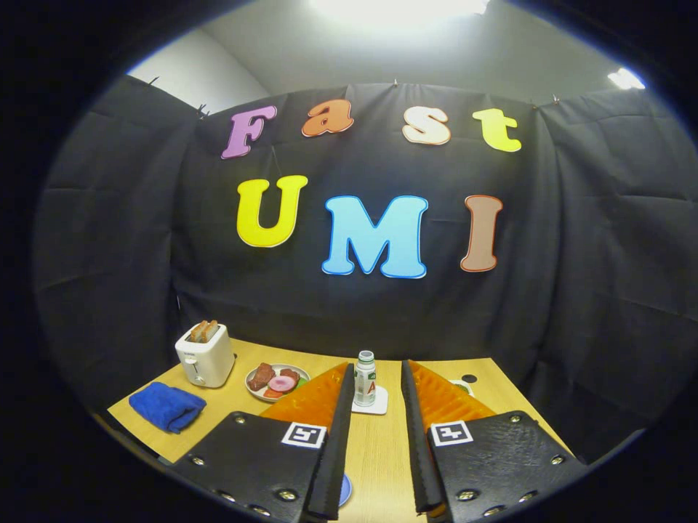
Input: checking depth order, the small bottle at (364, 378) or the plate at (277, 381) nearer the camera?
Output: small bottle
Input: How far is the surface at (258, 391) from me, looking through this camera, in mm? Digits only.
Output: 558
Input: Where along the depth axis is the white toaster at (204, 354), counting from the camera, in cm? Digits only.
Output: 52.2
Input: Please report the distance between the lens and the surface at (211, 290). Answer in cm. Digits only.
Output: 91.3
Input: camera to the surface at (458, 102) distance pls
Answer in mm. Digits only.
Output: 677
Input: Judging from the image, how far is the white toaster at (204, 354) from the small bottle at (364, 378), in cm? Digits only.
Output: 44.1
